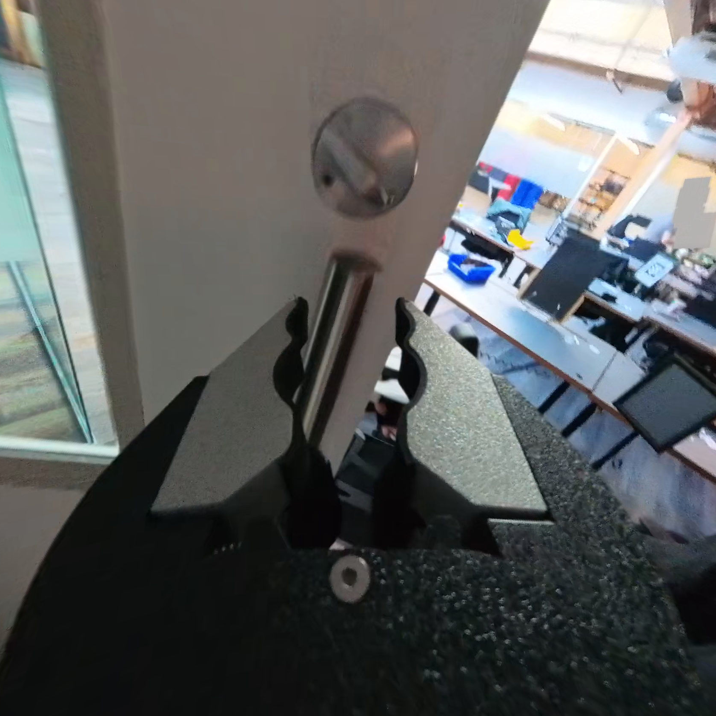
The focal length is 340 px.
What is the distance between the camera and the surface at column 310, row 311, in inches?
10.4 in
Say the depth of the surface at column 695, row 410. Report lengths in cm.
123.5 cm
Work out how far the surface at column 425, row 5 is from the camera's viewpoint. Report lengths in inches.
6.2 in
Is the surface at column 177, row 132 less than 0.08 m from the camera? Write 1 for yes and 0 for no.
0
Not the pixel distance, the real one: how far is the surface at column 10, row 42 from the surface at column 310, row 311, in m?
6.654 m
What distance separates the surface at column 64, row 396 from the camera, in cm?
169.3 cm
